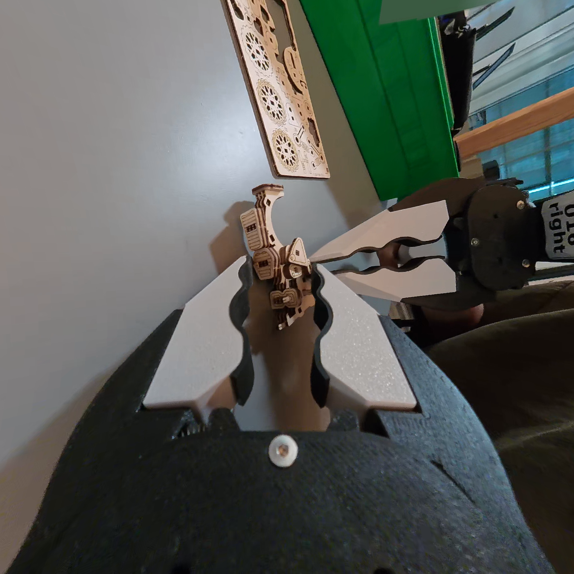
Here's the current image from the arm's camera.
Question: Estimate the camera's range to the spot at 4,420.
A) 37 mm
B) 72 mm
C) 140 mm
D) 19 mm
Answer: B

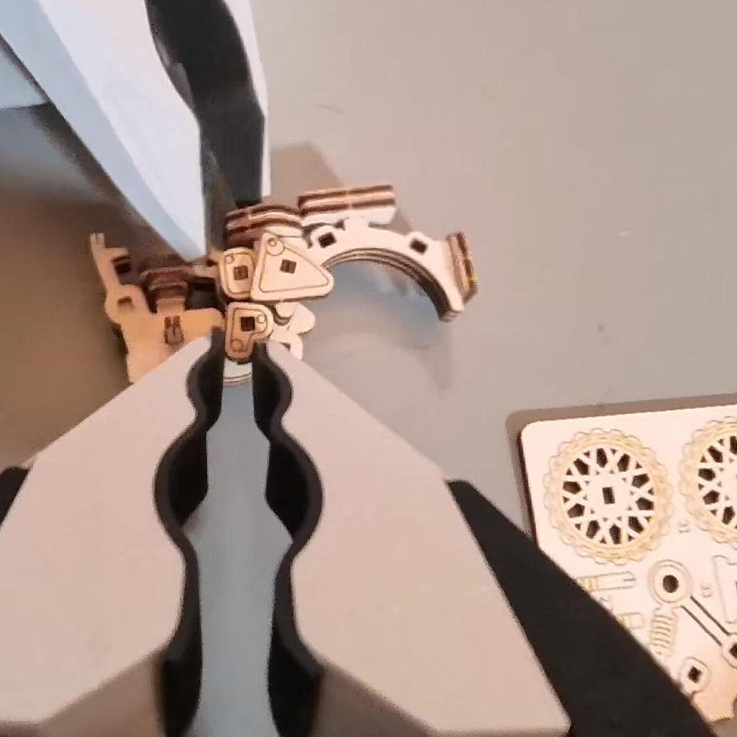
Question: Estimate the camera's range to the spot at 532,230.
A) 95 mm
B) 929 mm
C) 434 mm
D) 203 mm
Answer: D

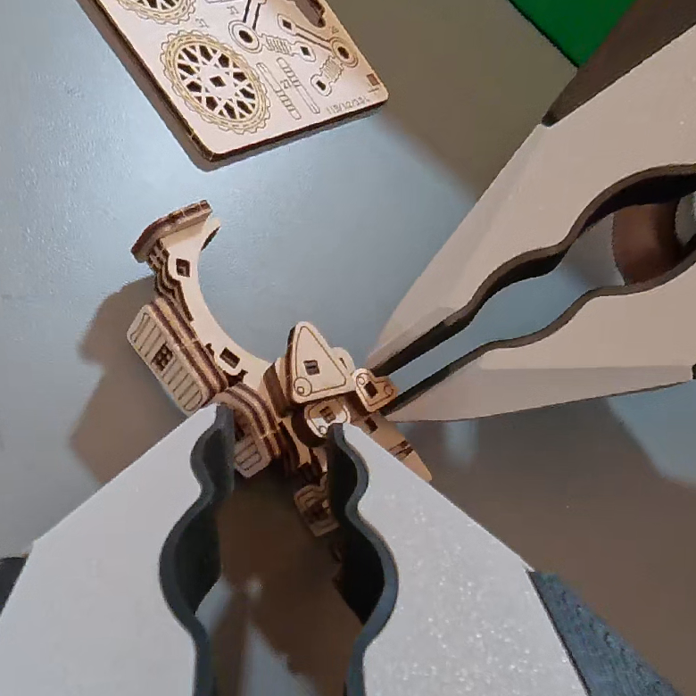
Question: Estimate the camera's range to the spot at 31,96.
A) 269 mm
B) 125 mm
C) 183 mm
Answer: C

